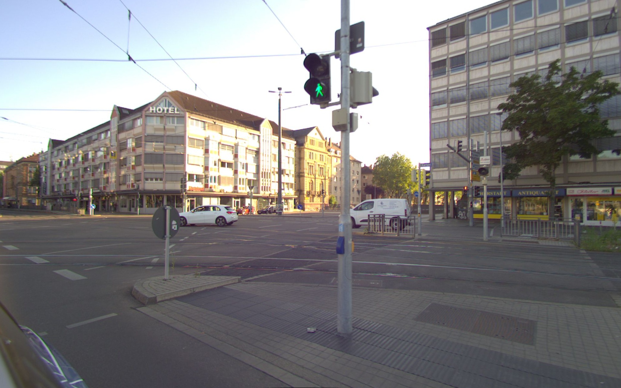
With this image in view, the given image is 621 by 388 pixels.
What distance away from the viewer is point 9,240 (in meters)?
13.3

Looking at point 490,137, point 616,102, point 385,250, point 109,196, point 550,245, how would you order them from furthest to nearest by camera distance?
point 109,196 > point 490,137 > point 616,102 > point 550,245 > point 385,250

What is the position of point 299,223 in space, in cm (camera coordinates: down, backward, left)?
(241, -2571, 45)

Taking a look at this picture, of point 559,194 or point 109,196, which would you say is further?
point 109,196

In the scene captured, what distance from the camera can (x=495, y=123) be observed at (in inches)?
1152

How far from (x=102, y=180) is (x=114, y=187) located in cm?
676

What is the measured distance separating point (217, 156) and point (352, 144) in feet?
189

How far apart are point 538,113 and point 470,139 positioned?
7321 millimetres

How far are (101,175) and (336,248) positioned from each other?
67.1 metres

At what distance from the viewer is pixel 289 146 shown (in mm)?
75308

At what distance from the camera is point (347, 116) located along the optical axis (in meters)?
3.49

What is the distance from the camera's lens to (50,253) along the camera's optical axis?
9.85m

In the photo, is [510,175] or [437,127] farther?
[437,127]

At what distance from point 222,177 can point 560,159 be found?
49173mm

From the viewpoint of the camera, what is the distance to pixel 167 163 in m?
52.6

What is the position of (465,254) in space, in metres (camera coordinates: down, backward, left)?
(1.87, -10.01, -4.96)

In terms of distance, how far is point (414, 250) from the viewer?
10.7m

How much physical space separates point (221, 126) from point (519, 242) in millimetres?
53638

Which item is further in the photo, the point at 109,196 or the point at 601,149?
the point at 109,196

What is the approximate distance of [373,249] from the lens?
36.8 ft

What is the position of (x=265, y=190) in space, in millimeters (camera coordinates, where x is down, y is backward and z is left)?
(-558, -67926, 8494)

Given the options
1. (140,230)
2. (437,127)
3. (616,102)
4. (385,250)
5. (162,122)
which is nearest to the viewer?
(385,250)

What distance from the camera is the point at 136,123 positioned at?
5486 cm
